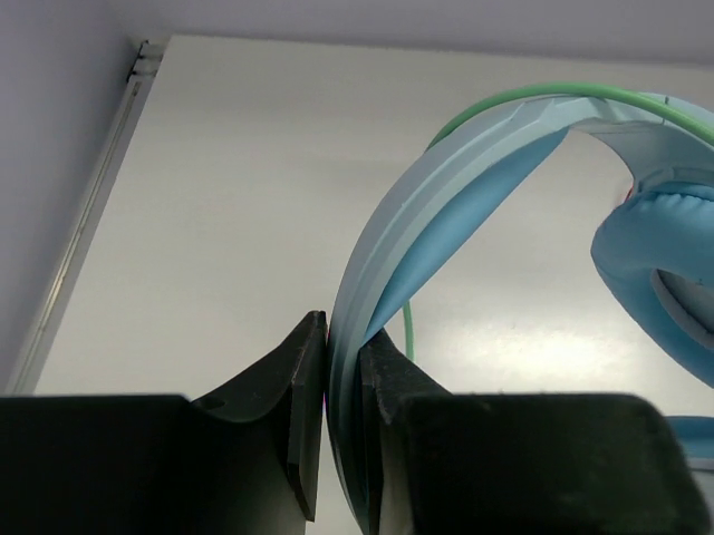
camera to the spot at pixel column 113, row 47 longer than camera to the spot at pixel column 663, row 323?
yes
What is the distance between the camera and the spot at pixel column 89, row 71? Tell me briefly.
56.2 cm from the camera.
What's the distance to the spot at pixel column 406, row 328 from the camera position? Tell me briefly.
Depth: 43.9 cm.
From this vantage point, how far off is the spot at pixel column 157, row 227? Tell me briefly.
I'd say 49.7 cm.
